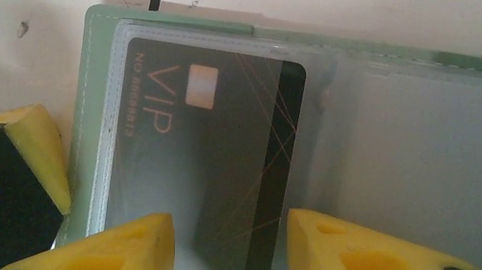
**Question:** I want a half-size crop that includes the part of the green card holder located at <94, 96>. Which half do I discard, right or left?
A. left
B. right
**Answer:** B

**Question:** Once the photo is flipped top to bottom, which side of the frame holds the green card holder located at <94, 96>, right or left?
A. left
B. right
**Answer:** A

